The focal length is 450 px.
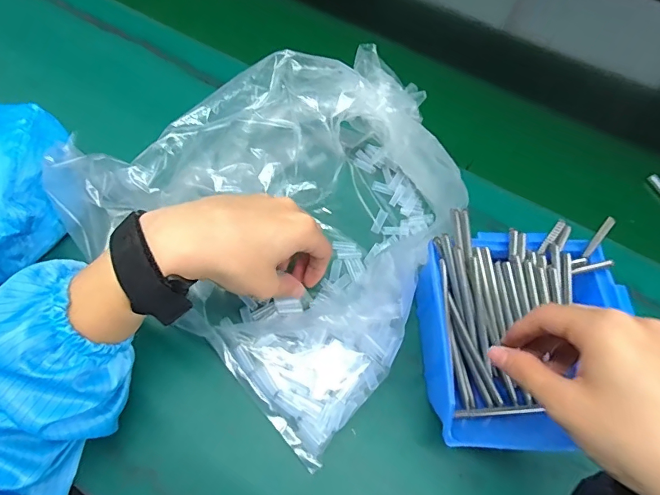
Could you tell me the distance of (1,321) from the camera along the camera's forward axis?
0.765 feet

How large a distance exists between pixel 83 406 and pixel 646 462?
0.28 m

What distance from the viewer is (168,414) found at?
1.057 feet

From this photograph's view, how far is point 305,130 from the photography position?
0.42m

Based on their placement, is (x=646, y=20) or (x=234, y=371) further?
(x=646, y=20)

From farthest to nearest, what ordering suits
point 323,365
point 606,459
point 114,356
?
1. point 323,365
2. point 114,356
3. point 606,459

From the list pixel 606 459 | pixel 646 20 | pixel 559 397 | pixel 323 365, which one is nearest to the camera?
pixel 606 459

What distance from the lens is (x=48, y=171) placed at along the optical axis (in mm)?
307

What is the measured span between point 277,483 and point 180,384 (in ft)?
0.34

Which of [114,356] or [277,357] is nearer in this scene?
[114,356]

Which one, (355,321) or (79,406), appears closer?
(79,406)

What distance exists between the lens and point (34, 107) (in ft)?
1.18

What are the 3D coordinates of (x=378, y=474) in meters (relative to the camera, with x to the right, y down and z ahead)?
(0.032, 0.158, 0.314)

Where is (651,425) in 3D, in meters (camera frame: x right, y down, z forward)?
(0.136, 0.076, 0.205)

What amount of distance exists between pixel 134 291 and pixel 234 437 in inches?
5.45

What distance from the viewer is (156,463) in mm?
301

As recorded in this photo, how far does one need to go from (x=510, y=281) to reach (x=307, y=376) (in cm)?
15.8

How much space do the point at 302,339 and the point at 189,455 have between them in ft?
0.37

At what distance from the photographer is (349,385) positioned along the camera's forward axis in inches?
12.17

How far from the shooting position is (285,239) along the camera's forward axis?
286 mm

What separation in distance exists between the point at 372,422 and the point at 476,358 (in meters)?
0.09

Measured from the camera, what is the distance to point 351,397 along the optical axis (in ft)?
1.03

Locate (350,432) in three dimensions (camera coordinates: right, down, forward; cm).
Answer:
(1.3, 13.2, 32.1)
